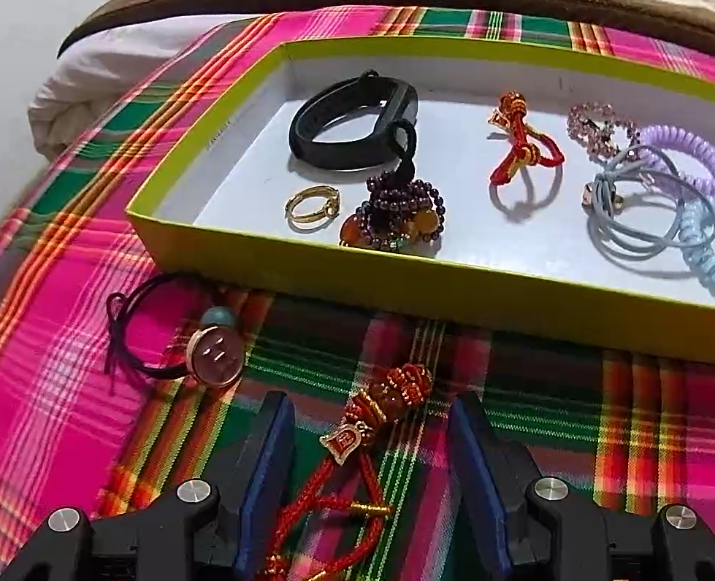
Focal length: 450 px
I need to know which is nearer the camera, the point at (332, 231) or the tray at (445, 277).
The tray at (445, 277) is the nearer one.
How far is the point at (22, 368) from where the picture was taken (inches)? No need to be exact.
Looks like 6in.
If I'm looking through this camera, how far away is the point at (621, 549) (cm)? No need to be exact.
6cm from the camera.
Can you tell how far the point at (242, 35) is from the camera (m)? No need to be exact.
Somewhere near 0.33m.
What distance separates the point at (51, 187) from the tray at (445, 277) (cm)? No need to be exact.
My estimate is 26cm.
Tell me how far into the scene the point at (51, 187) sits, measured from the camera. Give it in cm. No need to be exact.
About 24cm from the camera.
